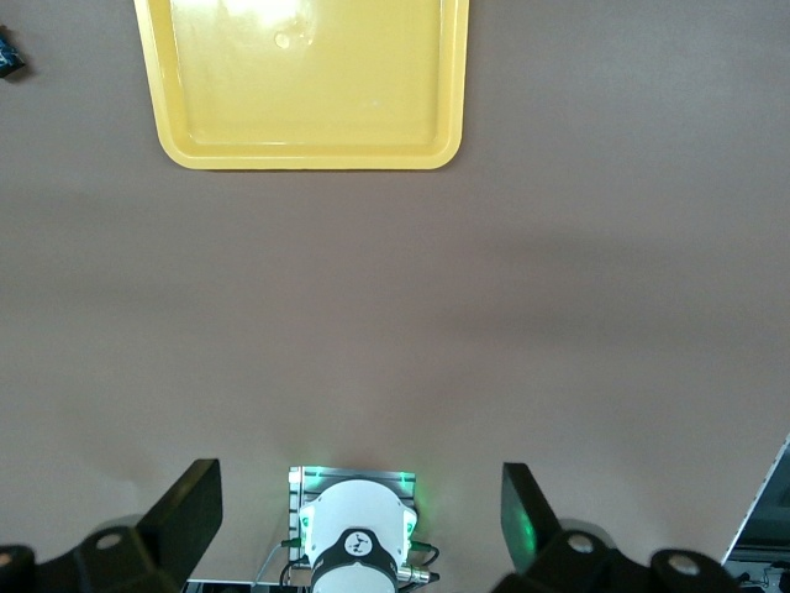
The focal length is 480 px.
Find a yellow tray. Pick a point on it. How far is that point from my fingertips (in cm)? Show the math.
Where the fingertips would meet: pixel (366, 472), depth ≈ 16.4 cm
Yellow tray: pixel (307, 158), depth ≈ 53.7 cm
Ahead = object depth - fingertip depth = 53.7 - 16.4 = 37.3 cm
Right of the fingertips ≈ -9.1 cm
Down from the fingertips ≈ -21.7 cm
Distance = sqrt(ahead^2 + right^2 + down^2) = sqrt(37.3^2 + (-9.1)^2 + (-21.7)^2) = 44.1 cm
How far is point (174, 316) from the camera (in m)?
0.634
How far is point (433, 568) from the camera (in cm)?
83.8
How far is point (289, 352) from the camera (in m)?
0.660
